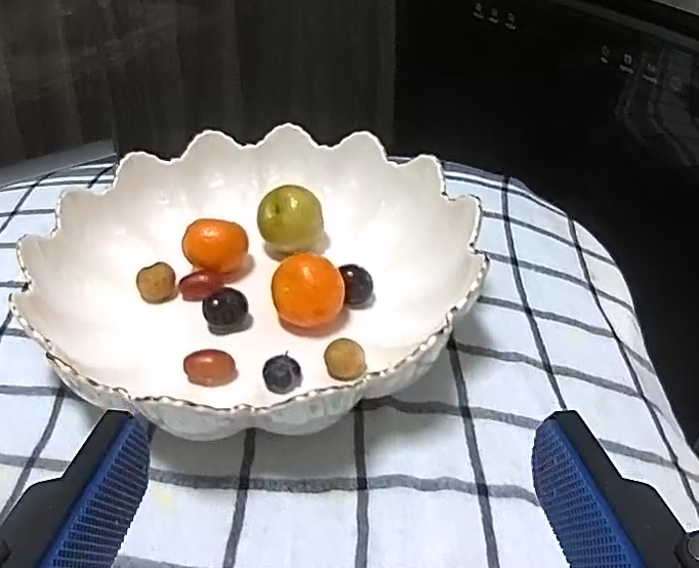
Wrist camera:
### From the camera's point of view, how much farther is the blue-and-white checked cloth near column 332, row 565 than the surface at column 52, row 526, in millimeters?
186 millimeters

### Need depth of the surface at column 148, row 144 from the camera. Give it in millimeters.
791 millimeters

### camera to the surface at column 278, row 405 distance pls
Give it in millimeters.
265 millimeters

### Need depth of the surface at column 103, row 28 from the camera. Give it in millimeters.
675 millimeters

### Measure the straight-line distance from the surface at column 489, row 429 to the surface at column 52, row 526. Give it in millimeters.
276 millimeters

